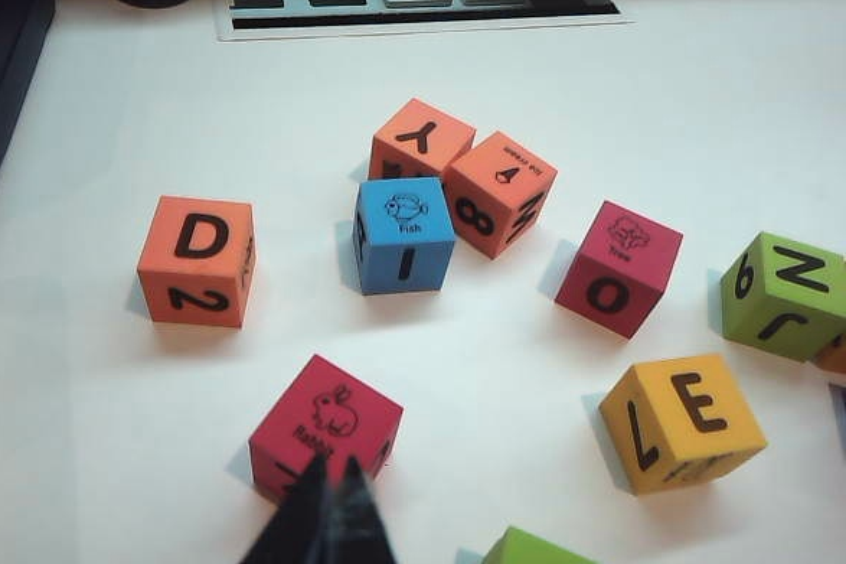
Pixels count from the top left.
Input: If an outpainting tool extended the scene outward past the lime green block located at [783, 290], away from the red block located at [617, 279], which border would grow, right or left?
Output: Right
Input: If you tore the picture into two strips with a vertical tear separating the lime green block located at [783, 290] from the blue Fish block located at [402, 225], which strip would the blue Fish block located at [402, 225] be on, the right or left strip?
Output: Left
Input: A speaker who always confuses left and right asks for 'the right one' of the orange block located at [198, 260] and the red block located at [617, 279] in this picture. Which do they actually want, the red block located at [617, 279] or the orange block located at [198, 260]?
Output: The orange block
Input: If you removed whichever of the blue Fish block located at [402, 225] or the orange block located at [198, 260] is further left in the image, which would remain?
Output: The blue Fish block
